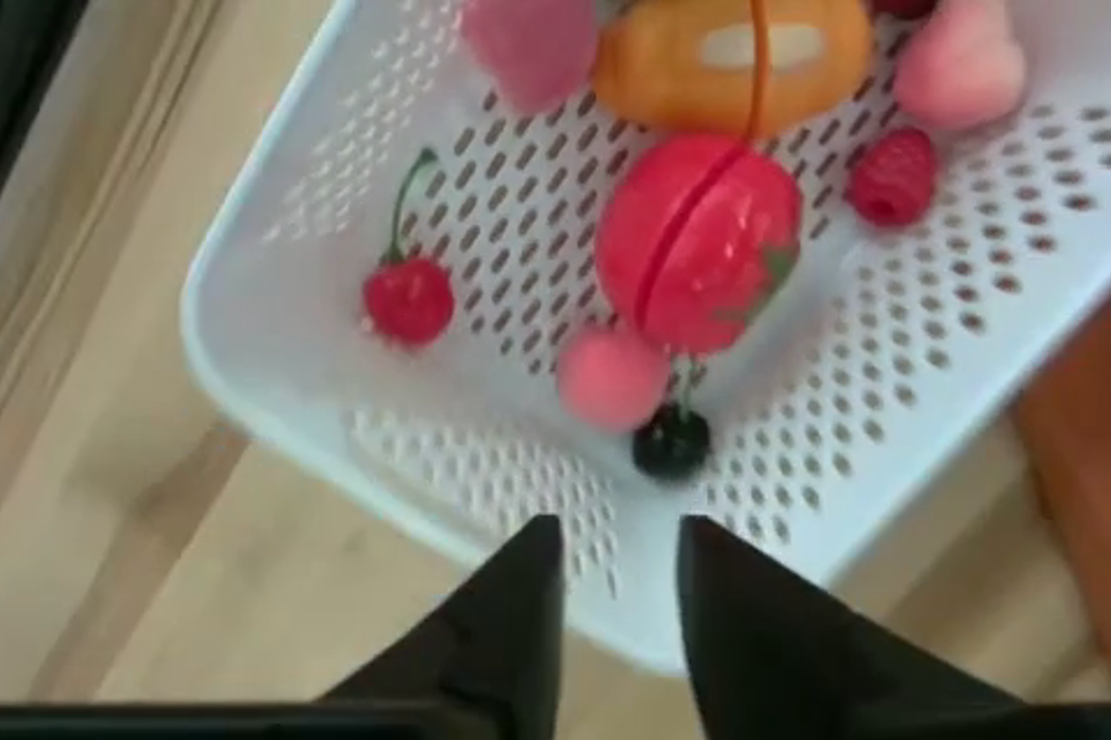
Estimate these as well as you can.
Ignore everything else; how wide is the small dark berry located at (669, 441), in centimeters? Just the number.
2.5
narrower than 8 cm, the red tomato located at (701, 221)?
yes
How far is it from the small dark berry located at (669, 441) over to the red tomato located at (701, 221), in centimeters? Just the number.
7.6
